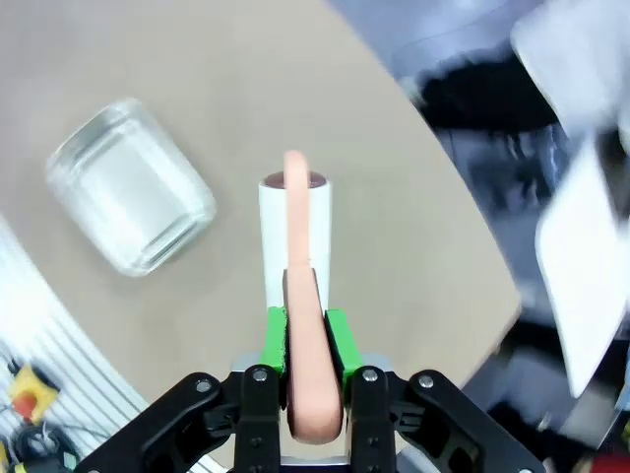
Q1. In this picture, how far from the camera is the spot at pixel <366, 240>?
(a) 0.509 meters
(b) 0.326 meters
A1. (a) 0.509 meters

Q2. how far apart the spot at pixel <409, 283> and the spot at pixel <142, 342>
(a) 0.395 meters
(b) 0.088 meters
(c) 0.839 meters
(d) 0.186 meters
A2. (a) 0.395 meters

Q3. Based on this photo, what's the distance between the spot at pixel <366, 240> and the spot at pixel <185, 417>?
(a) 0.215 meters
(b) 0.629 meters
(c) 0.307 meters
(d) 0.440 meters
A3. (d) 0.440 meters

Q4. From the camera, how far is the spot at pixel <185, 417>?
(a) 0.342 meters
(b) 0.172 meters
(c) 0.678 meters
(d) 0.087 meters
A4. (d) 0.087 meters

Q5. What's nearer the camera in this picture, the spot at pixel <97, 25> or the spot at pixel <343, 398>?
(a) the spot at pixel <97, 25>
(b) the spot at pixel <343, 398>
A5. (b) the spot at pixel <343, 398>

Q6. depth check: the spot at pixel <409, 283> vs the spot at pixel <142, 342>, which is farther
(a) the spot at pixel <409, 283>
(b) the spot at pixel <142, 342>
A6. (a) the spot at pixel <409, 283>

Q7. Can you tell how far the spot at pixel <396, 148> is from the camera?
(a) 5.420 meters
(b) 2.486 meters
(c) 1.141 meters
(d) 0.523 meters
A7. (d) 0.523 meters

